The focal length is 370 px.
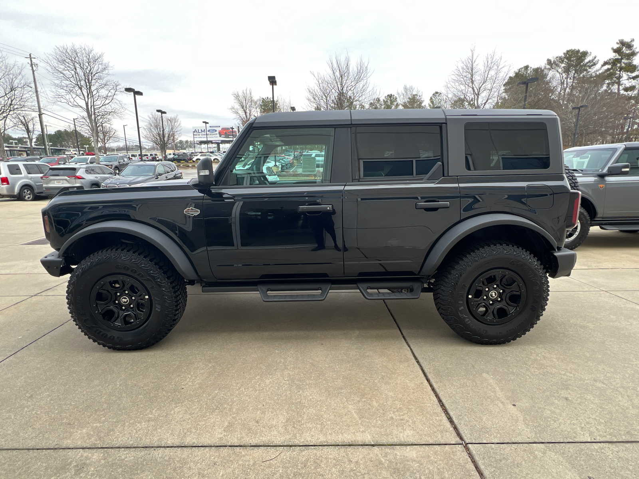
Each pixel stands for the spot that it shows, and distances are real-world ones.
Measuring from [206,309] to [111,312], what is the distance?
1109 mm

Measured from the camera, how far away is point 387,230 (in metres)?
3.02

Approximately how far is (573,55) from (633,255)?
157 ft

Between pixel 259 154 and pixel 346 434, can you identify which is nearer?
pixel 346 434

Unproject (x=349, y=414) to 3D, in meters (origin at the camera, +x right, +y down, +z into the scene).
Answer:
(0.18, 1.07, 2.28)

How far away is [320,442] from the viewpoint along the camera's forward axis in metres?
2.07

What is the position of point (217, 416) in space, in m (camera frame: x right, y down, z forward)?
(-0.63, 1.09, 2.29)

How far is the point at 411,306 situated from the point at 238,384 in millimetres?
2168

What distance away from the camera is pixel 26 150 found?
202 feet

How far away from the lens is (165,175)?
15266 millimetres

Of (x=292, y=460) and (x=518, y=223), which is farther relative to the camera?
(x=518, y=223)

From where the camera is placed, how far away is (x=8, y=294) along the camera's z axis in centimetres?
457

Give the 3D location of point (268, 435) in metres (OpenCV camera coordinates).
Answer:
(-0.29, 1.11, 2.13)

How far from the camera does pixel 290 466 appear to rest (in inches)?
75.2

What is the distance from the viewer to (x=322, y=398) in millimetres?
2451

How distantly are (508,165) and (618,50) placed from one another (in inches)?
2267

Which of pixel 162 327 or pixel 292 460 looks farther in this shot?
pixel 162 327

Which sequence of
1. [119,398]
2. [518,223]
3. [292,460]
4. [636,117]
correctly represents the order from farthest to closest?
1. [636,117]
2. [518,223]
3. [119,398]
4. [292,460]

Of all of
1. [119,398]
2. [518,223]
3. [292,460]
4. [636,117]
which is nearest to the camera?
[292,460]

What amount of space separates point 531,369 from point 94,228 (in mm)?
3518

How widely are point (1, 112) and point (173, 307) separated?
3571 cm

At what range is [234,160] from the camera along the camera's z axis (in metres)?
3.09

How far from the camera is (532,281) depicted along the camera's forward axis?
300 centimetres
